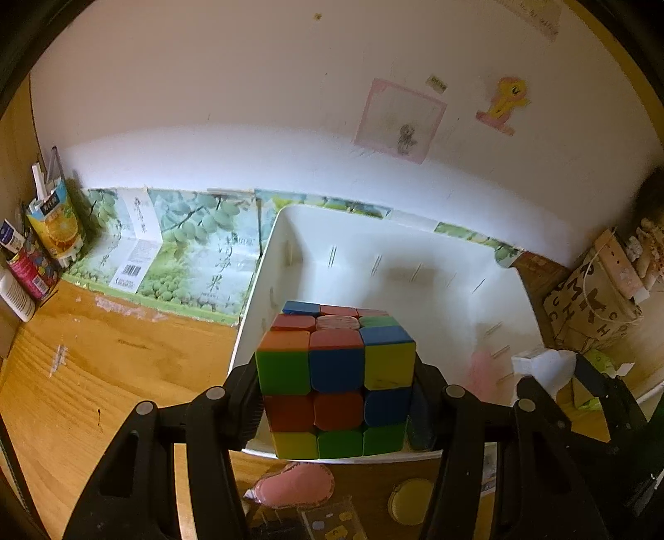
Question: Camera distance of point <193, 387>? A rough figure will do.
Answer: 21 cm

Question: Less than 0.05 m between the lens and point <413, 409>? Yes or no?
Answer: no

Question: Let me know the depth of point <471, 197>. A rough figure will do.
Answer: 25 cm

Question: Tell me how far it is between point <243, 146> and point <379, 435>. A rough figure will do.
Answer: 26 cm

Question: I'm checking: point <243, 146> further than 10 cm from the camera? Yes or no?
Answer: yes

